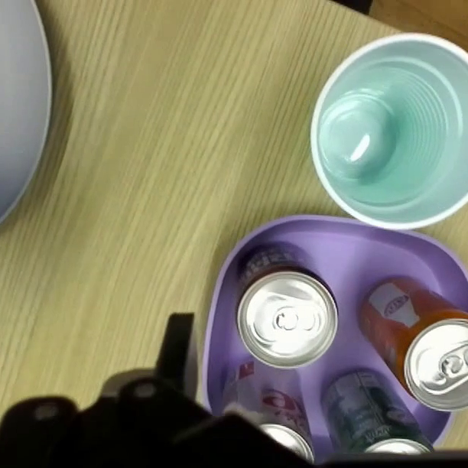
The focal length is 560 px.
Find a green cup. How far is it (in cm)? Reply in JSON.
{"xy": [405, 119], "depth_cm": 37.2}
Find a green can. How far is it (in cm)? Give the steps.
Pixel: (371, 421)
Endpoints: (330, 431), (405, 406)
Apparent span = √((405 - 330)² + (431 - 406)²) = 79 px
Actual span ≈ 5.5 cm
Distance from the camera = focal length × actual span / apparent span = 560 × 5.5 / 79 = 39.0 cm
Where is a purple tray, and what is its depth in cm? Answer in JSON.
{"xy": [361, 253], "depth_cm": 40.5}
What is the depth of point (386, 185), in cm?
36.1
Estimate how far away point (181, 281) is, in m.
0.410
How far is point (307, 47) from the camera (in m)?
0.379
